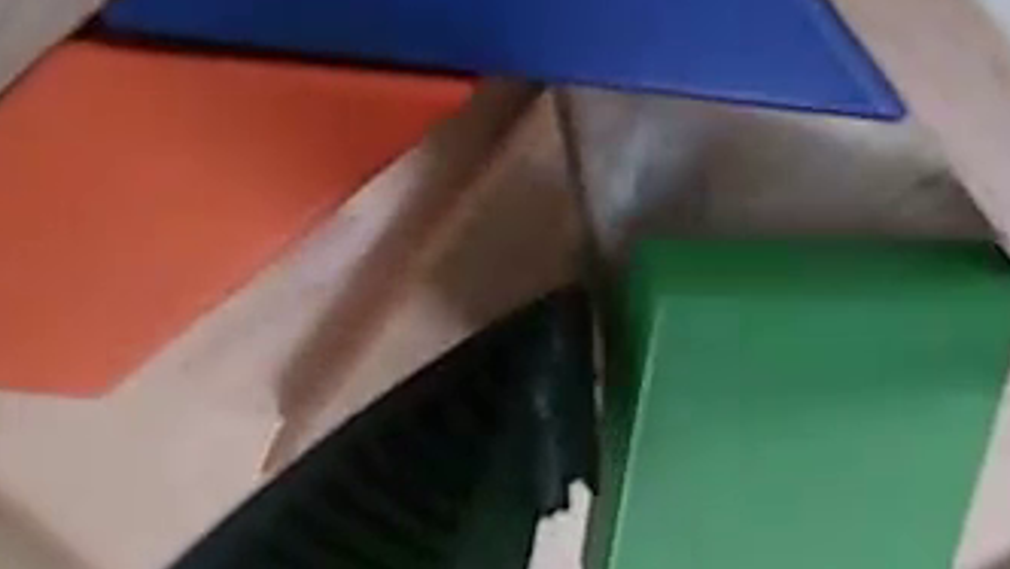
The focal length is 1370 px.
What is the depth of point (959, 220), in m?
0.13
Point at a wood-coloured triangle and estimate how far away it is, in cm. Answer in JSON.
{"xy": [466, 251], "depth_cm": 12.8}
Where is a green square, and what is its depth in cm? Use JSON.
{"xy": [801, 421], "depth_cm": 12.4}
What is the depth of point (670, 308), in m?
0.12
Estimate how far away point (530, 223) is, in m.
0.13
